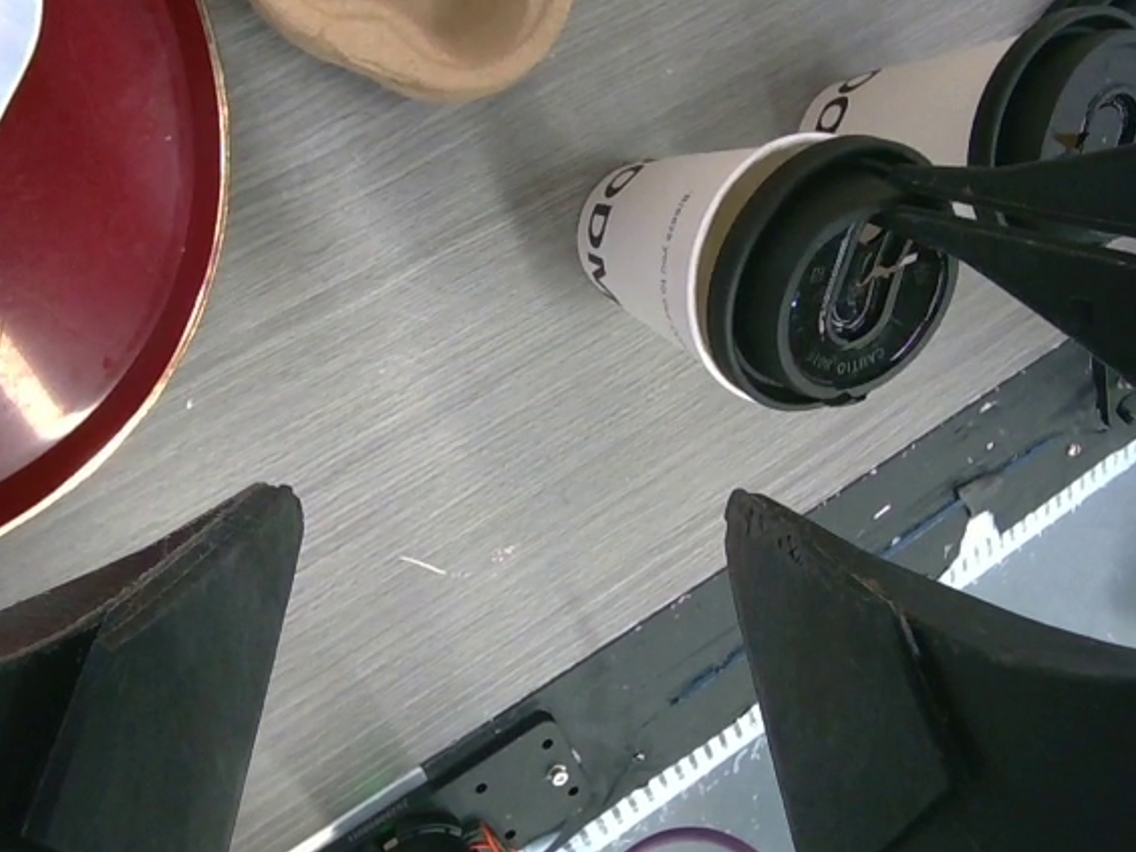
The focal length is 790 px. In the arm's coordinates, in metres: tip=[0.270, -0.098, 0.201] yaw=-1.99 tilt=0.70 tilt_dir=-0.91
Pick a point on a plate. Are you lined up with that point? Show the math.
Plate: pixel (45, 289)
Going straight down, the gripper lands at: (341, 332)
Offset right in the image ≈ -0.100 m
Offset up in the image ≈ 0.023 m
Image right, in the arm's axes = (cos(yaw), sin(yaw)) = (cos(-1.99), sin(-1.99)) = (-0.407, -0.913)
Image up, in the arm's axes = (-sin(yaw), cos(yaw)) = (0.913, -0.407)
Move = offset right · image right + offset up · image up = -0.100 · (-0.407, -0.913) + 0.023 · (0.913, -0.407) = (0.062, 0.082) m
Target = tip + move = (0.270, -0.098) + (0.062, 0.082) = (0.332, -0.016) m
Distance to move = √(0.062² + 0.082²) = 0.103 m
Lined up (within 0.02 m)? 0.103 ≥ 0.02, so no
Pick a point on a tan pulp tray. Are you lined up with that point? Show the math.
Tan pulp tray: pixel (438, 7)
Going straight down, the gripper lands at: (341, 332)
Offset right in the image ≈ 0.032 m
Offset up in the image ≈ 0.115 m
Image right, in the arm's axes = (cos(yaw), sin(yaw)) = (cos(-1.99), sin(-1.99)) = (-0.407, -0.913)
Image up, in the arm's axes = (-sin(yaw), cos(yaw)) = (0.913, -0.407)
Move = offset right · image right + offset up · image up = 0.032 · (-0.407, -0.913) + 0.115 · (0.913, -0.407) = (0.092, -0.076) m
Target = tip + move = (0.270, -0.098) + (0.092, -0.076) = (0.362, -0.174) m
Distance to move = √(0.092² + (-0.076)²) = 0.119 m
Lined up (within 0.02 m)? 0.119 ≥ 0.02, so no
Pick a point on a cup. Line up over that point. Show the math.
Cup: pixel (742, 254)
Going straight down, the gripper lands at: (341, 332)
Offset right in the image ≈ 0.093 m
Offset up in the image ≈ 0.038 m
Image right, in the arm's axes = (cos(yaw), sin(yaw)) = (cos(-1.99), sin(-1.99)) = (-0.407, -0.913)
Image up, in the arm's axes = (-sin(yaw), cos(yaw)) = (0.913, -0.407)
Move = offset right · image right + offset up · image up = 0.093 · (-0.407, -0.913) + 0.038 · (0.913, -0.407) = (-0.003, -0.100) m
Target = tip + move = (0.270, -0.098) + (-0.003, -0.100) = (0.267, -0.198) m
Distance to move = √((-0.003)² + (-0.100)²) = 0.100 m
Lined up before moving (within 0.02 m)? 0.100 ≥ 0.02, so no
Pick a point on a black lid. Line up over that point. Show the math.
Black lid: pixel (804, 331)
Going straight down, the gripper lands at: (341, 332)
Offset right in the image ≈ 0.114 m
Offset up in the image ≈ 0.016 m
Image right, in the arm's axes = (cos(yaw), sin(yaw)) = (cos(-1.99), sin(-1.99)) = (-0.407, -0.913)
Image up, in the arm's axes = (-sin(yaw), cos(yaw)) = (0.913, -0.407)
Move = offset right · image right + offset up · image up = 0.114 · (-0.407, -0.913) + 0.016 · (0.913, -0.407) = (-0.032, -0.111) m
Target = tip + move = (0.270, -0.098) + (-0.032, -0.111) = (0.238, -0.209) m
Distance to move = √((-0.032)² + (-0.111)²) = 0.116 m
Lined up before moving (within 0.02 m)? 0.116 ≥ 0.02, so no
